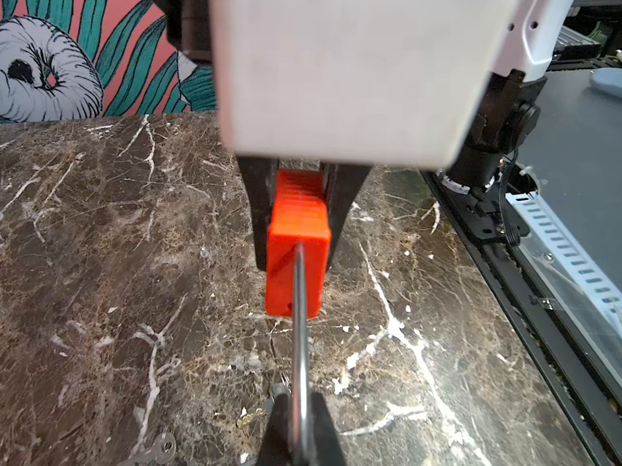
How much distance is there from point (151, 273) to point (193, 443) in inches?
6.59

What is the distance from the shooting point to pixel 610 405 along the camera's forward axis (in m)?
0.282

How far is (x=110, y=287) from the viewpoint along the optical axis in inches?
13.12

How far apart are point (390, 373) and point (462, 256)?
0.160m

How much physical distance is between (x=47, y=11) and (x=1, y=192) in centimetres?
28.3

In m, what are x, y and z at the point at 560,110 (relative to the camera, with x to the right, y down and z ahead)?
(0.441, -0.204, 0.590)

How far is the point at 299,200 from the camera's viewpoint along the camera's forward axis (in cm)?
12.4

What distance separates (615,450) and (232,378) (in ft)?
0.988

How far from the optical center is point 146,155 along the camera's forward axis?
1.567 ft

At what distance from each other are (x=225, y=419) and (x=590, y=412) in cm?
29.4

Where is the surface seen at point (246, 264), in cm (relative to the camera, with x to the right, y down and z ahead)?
(-7.2, 3.1, 35.8)

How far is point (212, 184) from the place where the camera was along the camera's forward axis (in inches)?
17.40

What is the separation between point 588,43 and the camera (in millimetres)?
777

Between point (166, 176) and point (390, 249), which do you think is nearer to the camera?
point (390, 249)

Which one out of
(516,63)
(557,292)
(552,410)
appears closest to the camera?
(552,410)

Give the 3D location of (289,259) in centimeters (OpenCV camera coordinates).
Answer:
(-0.7, 0.8, 10.7)

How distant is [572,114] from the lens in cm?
58.1

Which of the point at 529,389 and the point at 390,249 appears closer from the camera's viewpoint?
the point at 529,389

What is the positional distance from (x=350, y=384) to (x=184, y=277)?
19.4 cm

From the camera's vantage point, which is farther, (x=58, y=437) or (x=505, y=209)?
(x=505, y=209)

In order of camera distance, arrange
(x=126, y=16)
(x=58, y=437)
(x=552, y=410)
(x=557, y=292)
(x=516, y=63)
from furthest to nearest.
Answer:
(x=126, y=16) → (x=557, y=292) → (x=516, y=63) → (x=552, y=410) → (x=58, y=437)

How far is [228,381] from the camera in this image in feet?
0.915

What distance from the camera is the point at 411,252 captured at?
377mm
